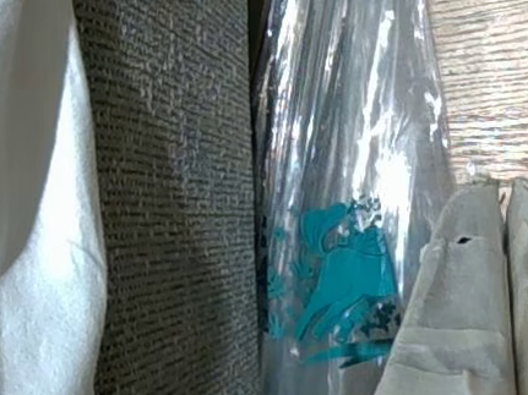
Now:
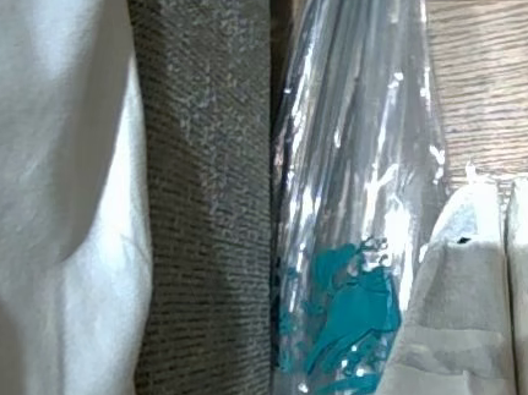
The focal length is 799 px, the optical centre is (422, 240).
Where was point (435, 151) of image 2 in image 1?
[431, 98]
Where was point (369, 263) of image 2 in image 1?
[361, 223]
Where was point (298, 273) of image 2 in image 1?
[286, 233]
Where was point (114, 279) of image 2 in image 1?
[61, 293]
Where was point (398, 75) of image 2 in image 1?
[390, 13]
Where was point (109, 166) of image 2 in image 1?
[49, 161]
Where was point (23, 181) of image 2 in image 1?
out of view
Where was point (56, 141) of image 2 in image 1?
out of view
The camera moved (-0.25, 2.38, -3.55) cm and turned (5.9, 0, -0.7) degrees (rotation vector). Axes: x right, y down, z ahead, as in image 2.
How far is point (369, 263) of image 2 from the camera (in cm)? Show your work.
Same point in image 1: (361, 223)
Lens distortion: small
Without the rotation = (361, 223) rotated by (-5.9, 0, 0.7) degrees = (361, 305)
Disparity in y = 305 - 263 = 42 px
Pixels from centre = 305 - 240 = 65 px
Depth = (focal length * move down - pixels from centre * move ahead) / disparity = (799 * 2.38 - 65 * (-3.55)) / 42 = (1901.62 - (-230.75)) / 42 = 2132.37 / 42 = 50.8 cm
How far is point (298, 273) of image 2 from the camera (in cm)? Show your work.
Same point in image 1: (286, 233)
Lens distortion: small
Without the rotation = (286, 233) rotated by (-5.9, 0, 0.7) degrees = (285, 314)
Disparity in y = 314 - 273 = 41 px
Pixels from centre = 314 - 240 = 74 px
Depth = (focal length * move down - pixels from centre * move ahead) / disparity = (799 * 2.38 - 74 * (-3.55)) / 41 = (1901.62 - (-262.7)) / 41 = 2164.32 / 41 = 52.8 cm
